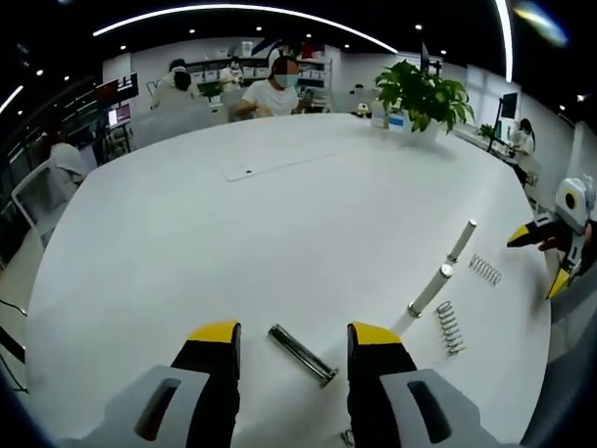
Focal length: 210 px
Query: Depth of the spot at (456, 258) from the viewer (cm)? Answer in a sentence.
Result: Along the camera's viewing axis, the spot at (456, 258) is 20 cm out.
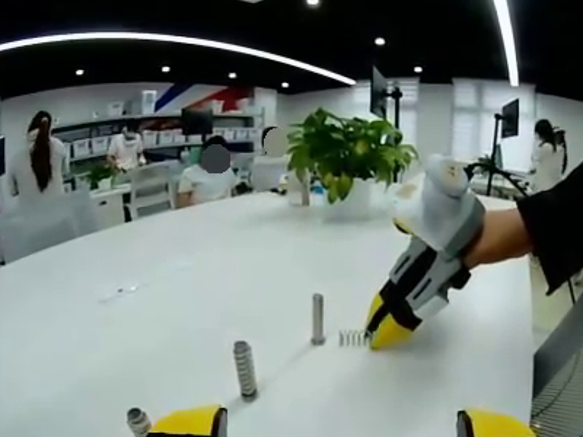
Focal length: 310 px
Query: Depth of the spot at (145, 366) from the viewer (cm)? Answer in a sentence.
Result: Along the camera's viewing axis, the spot at (145, 366) is 28 cm out.
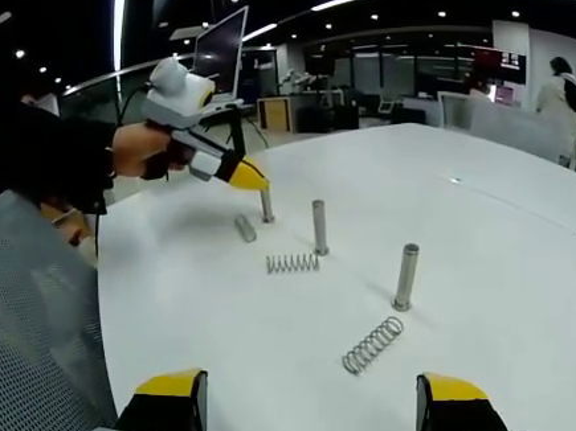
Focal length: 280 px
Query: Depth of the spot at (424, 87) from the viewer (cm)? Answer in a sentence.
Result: Along the camera's viewing axis, the spot at (424, 87) is 419 cm out.
